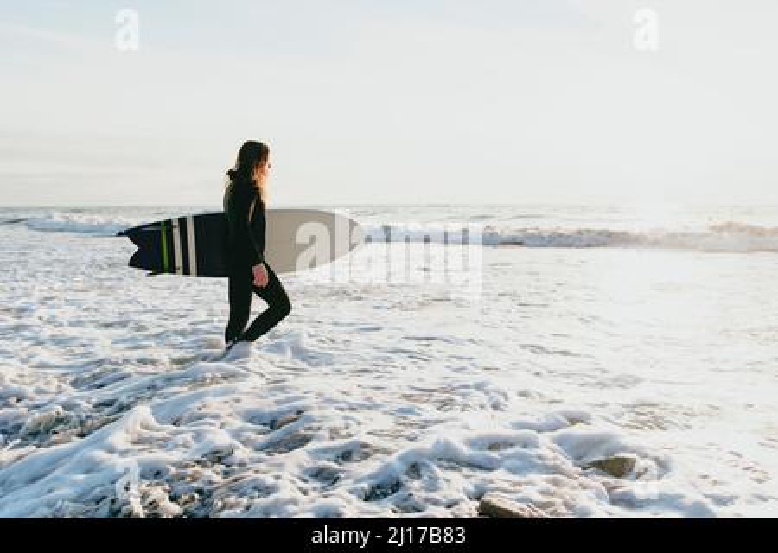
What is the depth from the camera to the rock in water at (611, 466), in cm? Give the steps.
Edge pixels: (585, 466), (635, 466)
Physical span parallel to the image plane ≈ 27.9 cm
Span in pixels = 635 - 585 = 50 px
Focal length ≈ 640 px
Distance from the camera = focal length * physical span / span in pixels = 640 * 27.9 / 50 = 357.1 cm
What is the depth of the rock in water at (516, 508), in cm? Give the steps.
Edge pixels: (478, 511), (547, 515)
Physical span parallel to the image plane ≈ 33.8 cm
Span in pixels = sqrt((547 - 478)^2 + (515 - 511)^2) = 69 px
Distance from the camera = focal length * physical span / span in pixels = 640 * 33.8 / 69 = 313.5 cm
